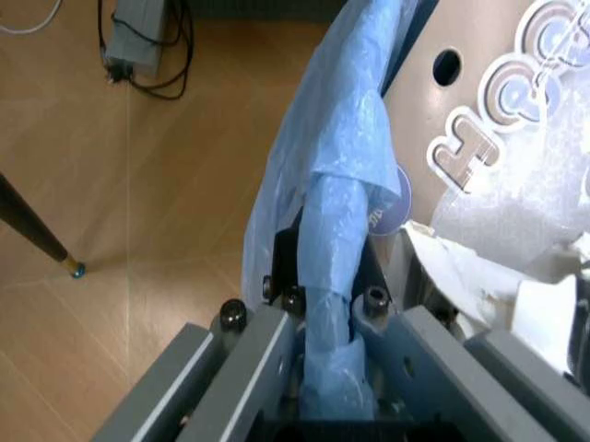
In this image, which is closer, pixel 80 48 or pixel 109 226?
pixel 109 226

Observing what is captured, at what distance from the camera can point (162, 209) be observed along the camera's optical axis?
31.93 inches

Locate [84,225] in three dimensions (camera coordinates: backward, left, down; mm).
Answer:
(-769, 536, 4)

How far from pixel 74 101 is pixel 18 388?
0.558m

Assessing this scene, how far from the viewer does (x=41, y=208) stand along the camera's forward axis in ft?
2.494

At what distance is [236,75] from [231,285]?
1.606 feet

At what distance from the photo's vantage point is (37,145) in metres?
0.793

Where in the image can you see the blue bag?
[336,211]

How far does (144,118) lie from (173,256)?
319 millimetres

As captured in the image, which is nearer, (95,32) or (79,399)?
(79,399)

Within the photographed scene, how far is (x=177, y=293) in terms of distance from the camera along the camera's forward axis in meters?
0.772

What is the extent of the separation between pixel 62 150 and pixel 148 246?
0.310 m

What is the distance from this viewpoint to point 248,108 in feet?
3.019

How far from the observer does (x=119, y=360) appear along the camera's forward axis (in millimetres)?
718

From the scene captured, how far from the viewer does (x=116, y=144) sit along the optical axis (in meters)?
0.827

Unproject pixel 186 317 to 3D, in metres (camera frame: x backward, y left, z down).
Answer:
(-0.764, 0.270, 0.180)

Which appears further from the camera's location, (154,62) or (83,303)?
(154,62)

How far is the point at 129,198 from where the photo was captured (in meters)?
0.802
